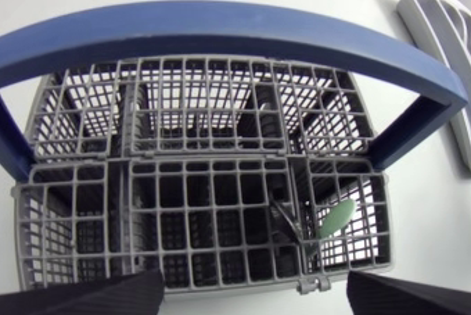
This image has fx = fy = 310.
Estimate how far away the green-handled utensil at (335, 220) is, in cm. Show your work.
Actual size ≈ 2.7 cm
Endpoints: (320, 239), (353, 199)
Size in the image = √((353 − 320)² + (239 − 199)²) = 52 px
Depth = focal length × actual size / size in the image = 310 × 2.7 / 52 = 16.1 cm
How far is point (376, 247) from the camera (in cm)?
19.7
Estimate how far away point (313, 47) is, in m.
0.081
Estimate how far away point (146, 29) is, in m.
0.069
